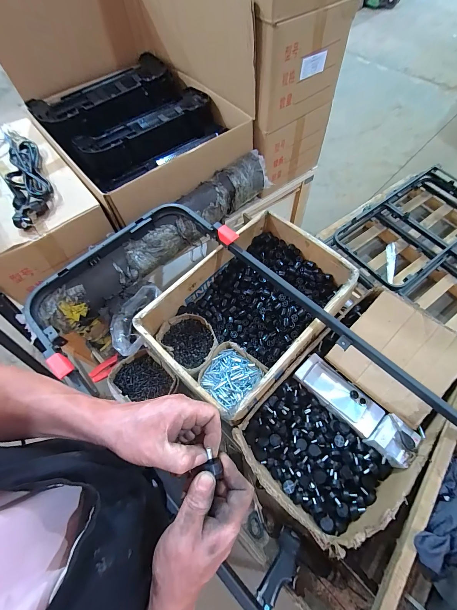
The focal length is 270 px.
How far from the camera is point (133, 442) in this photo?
0.295 meters

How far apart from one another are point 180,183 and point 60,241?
376 millimetres

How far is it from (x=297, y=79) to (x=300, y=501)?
1135 mm

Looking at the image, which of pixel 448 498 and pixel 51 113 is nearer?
pixel 448 498

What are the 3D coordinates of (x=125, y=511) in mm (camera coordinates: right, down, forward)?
(-116, 239, 313)

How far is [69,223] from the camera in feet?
2.541

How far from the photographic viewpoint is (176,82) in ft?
3.491

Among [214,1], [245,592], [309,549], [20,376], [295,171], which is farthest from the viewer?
[295,171]

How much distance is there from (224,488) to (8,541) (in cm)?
19.7

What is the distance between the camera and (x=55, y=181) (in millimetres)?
850

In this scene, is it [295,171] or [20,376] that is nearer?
[20,376]

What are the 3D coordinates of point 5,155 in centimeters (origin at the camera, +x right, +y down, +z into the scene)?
(-66.5, -44.6, 89.8)

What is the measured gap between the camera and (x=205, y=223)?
76.5 cm

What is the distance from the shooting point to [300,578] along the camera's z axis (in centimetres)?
58.4

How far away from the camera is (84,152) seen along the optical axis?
914mm

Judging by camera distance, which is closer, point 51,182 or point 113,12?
point 51,182

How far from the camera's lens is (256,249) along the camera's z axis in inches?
34.40

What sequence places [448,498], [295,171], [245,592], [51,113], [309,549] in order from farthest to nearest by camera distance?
[295,171] → [51,113] → [309,549] → [448,498] → [245,592]

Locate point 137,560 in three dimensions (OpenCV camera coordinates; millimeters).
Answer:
(-98, 283, 295)

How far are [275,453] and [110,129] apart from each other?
43.05 inches

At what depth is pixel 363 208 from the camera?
1.757m

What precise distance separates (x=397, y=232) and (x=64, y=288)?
1.890 meters

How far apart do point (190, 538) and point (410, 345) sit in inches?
25.17
